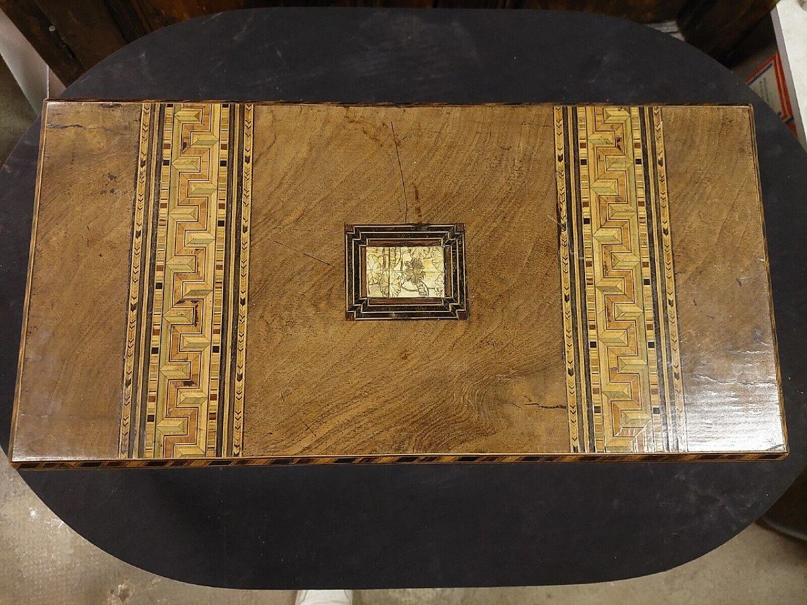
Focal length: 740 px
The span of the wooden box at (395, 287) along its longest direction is 0.395 meters.
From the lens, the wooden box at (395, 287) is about 0.398 meters away.
